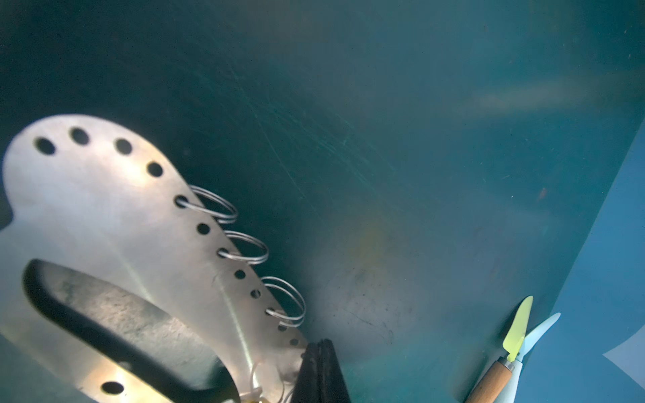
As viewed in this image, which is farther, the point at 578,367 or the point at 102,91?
the point at 578,367

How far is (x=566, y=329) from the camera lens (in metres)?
0.42

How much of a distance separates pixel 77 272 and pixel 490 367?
453 mm

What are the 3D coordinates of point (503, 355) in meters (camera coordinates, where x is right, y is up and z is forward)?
(0.285, -0.195, 0.345)

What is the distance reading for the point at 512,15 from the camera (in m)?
0.15

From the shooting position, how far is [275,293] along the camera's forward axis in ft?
0.40

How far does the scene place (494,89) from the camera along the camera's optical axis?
6.50 inches

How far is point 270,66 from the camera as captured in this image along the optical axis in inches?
3.61

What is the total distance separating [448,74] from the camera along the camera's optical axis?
13.9 cm

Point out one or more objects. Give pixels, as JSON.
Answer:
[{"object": "keyring", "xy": [232, 218]}]

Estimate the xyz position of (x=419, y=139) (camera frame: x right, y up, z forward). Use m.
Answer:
(0.064, 0.046, 0.143)

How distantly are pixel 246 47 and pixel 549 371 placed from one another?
2.200 feet

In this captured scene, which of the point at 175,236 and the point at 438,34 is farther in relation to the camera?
the point at 438,34

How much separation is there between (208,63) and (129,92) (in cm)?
2.7

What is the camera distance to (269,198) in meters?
0.11

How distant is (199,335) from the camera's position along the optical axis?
0.10 m

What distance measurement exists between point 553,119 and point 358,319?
0.864 ft

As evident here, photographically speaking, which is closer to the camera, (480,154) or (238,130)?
(238,130)
